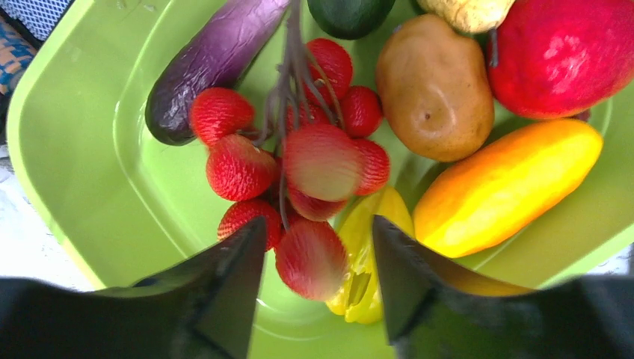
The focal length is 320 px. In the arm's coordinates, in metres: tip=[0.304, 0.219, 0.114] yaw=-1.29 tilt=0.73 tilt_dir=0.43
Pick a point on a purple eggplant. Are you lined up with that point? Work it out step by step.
Purple eggplant: pixel (210, 63)
Going straight down, the gripper lands at: (323, 213)
Error right in the image ≈ -0.082 m
Error up in the image ≈ 0.087 m
Image right, in the arm's axes = (cos(yaw), sin(yaw)) = (cos(-1.29), sin(-1.29)) = (0.277, -0.961)
Image up, in the arm's axes = (-sin(yaw), cos(yaw)) = (0.961, 0.277)
Move = error right × image right + error up × image up = -0.082 × (0.277, -0.961) + 0.087 × (0.961, 0.277) = (0.061, 0.103) m
New position = tip + move = (0.304, 0.219) + (0.061, 0.103) = (0.365, 0.322) m
Distance to move = √(0.061² + 0.103²) = 0.120 m
Lined up (within 0.02 m)? 0.120 ≥ 0.02, so no
